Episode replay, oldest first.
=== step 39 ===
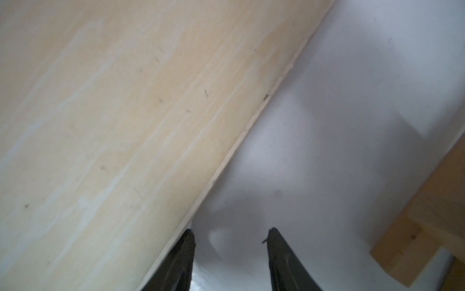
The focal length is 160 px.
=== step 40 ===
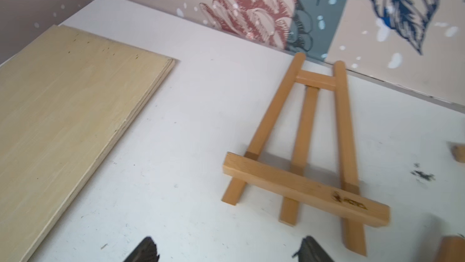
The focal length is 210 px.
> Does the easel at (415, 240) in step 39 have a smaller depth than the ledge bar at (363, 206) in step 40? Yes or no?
yes
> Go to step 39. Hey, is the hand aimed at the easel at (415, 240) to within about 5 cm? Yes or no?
no
